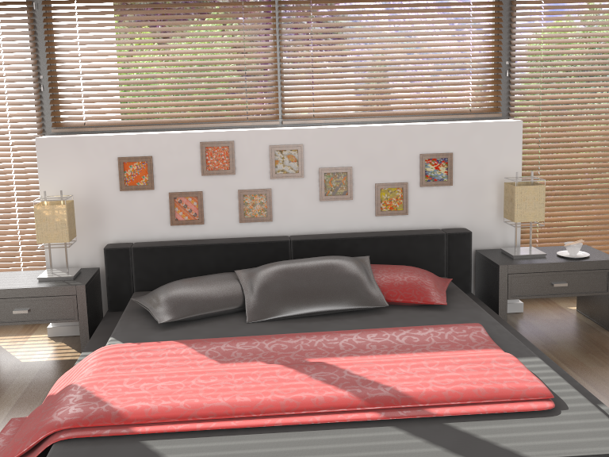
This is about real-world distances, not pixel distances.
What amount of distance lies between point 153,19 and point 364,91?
1.38 m

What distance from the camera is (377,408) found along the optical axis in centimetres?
242

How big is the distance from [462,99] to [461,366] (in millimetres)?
2289

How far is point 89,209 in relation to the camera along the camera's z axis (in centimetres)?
413

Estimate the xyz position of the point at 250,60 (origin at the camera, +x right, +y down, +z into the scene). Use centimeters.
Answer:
(-33, -104, 434)

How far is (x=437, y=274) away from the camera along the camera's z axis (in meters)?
4.21

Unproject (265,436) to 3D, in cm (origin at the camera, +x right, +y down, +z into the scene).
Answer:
(-13, 67, 230)

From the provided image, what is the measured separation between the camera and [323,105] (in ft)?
14.5

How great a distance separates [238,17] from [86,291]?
75.0 inches

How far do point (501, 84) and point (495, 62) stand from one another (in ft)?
0.49

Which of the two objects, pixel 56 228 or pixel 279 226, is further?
pixel 279 226

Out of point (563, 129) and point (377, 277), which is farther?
point (563, 129)

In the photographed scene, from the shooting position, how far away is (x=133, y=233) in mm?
4182

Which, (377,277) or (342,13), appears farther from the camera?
(342,13)

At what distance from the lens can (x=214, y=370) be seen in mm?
2727

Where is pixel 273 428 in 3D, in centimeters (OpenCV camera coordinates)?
(-10, 66, 235)

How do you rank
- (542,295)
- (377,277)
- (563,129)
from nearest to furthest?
(377,277) → (542,295) → (563,129)

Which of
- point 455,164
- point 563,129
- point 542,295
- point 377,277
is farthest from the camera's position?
point 563,129

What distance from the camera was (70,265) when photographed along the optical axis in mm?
4183

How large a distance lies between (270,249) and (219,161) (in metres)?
0.61

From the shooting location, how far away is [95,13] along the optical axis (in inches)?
165

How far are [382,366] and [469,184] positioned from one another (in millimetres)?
1925

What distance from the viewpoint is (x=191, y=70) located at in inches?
169
